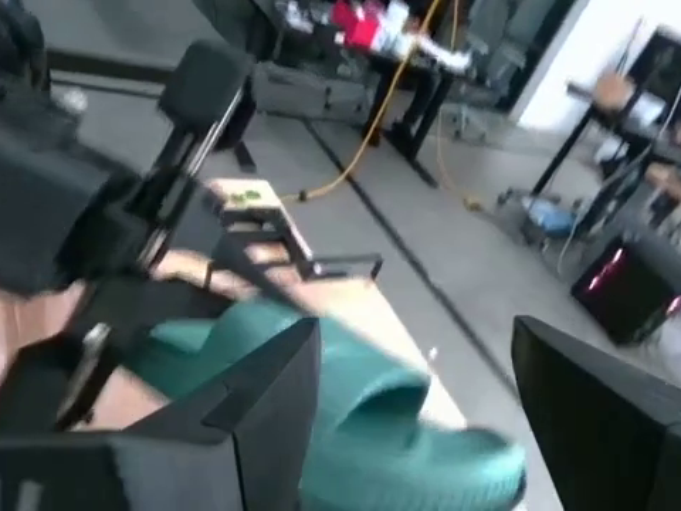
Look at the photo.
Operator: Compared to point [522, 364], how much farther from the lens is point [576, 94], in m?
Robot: 2.78
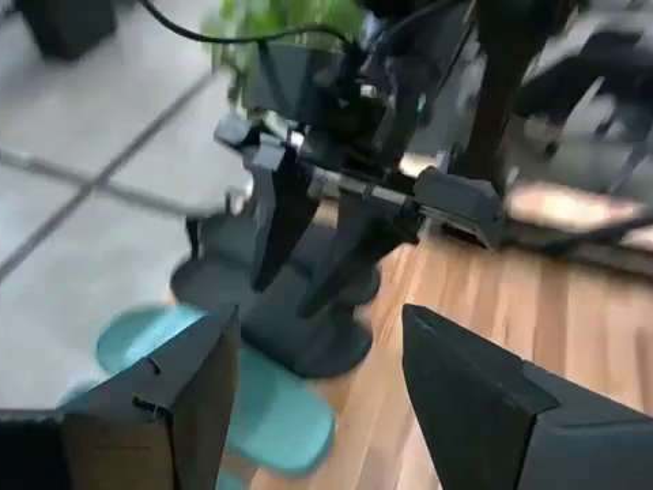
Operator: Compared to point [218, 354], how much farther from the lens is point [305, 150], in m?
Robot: 0.21
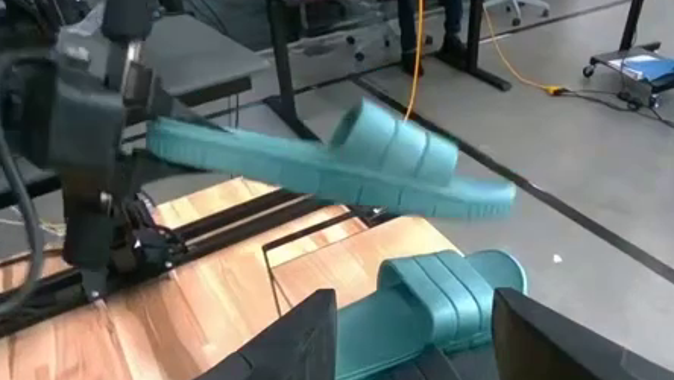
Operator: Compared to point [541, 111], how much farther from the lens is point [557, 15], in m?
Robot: 1.32
